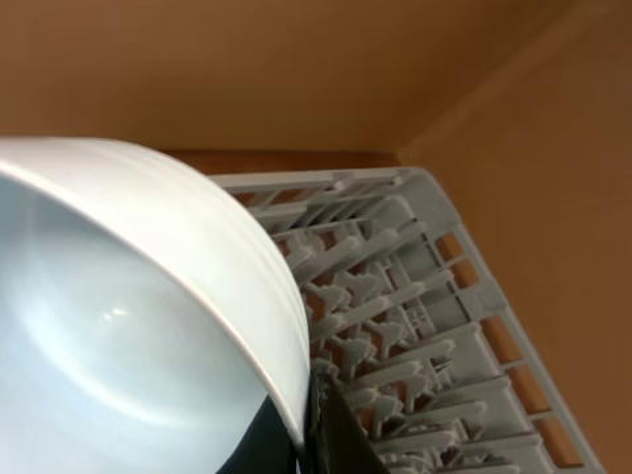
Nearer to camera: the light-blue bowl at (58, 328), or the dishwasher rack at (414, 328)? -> the light-blue bowl
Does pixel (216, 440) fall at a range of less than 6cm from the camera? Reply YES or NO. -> NO
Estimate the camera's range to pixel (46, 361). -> roughly 13.0cm
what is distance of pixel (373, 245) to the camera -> roughly 43.9cm
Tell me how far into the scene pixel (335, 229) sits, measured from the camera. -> roughly 43.5cm
